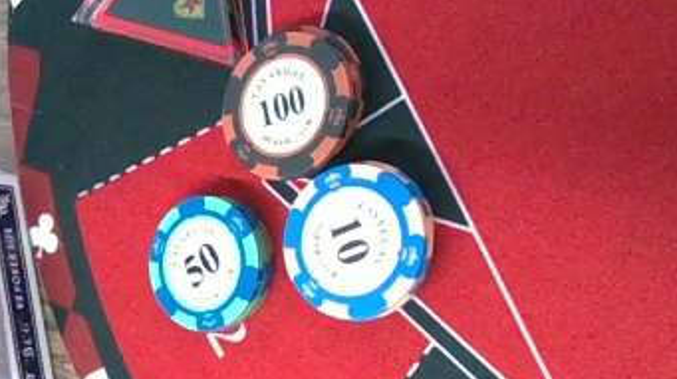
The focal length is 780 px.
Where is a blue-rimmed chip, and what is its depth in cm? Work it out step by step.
Position in the image: (213, 249)
Opposite edges: (210, 197), (210, 330)
Size in pixels = 330 - 197 = 133 px
Real size ≈ 3.9 cm
Depth = focal length × real size / size in pixels = 780 × 3.9 / 133 = 22.9 cm
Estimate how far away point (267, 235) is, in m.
0.22
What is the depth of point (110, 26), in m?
0.25
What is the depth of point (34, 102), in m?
0.28
